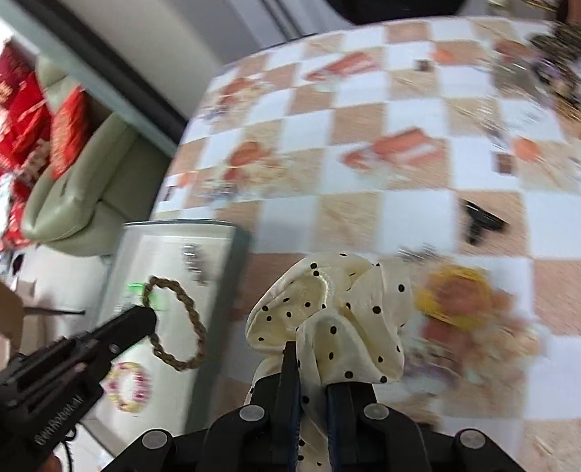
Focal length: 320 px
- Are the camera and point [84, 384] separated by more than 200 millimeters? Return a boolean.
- False
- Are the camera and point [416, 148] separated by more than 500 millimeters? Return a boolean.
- False
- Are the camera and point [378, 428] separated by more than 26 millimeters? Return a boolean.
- True
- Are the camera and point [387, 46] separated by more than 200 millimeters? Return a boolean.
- True
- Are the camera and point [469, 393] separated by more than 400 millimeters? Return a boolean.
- False
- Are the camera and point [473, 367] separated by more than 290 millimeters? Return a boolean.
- False
